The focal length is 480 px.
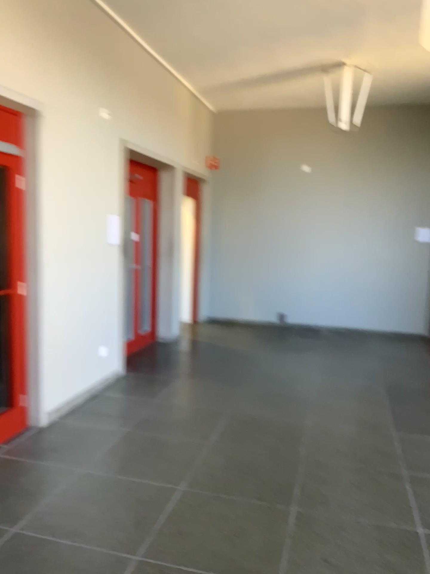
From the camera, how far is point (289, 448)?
11.7 feet

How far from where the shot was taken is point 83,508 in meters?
2.70

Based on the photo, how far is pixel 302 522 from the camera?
2.67 meters

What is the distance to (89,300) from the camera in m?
4.44

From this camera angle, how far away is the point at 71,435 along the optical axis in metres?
3.63

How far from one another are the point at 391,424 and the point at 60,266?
305 centimetres

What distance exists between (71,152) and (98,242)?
2.96ft

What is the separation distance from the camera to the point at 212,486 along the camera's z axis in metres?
2.99

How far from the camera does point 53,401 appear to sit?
3.92 meters

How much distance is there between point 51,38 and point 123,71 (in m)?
1.22

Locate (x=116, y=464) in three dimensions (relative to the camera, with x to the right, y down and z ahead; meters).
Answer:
(-0.65, 1.22, 3.22)

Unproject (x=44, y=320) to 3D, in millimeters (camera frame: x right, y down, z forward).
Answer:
(-1312, 309, 3742)

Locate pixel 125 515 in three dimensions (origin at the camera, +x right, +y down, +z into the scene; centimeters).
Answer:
(-49, 129, 265)

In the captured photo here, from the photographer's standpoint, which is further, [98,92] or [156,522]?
[98,92]

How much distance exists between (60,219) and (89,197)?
534 millimetres

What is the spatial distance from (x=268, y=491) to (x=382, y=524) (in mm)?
669

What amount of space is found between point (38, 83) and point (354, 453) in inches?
139

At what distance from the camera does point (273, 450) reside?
3.51 metres

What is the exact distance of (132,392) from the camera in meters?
4.62
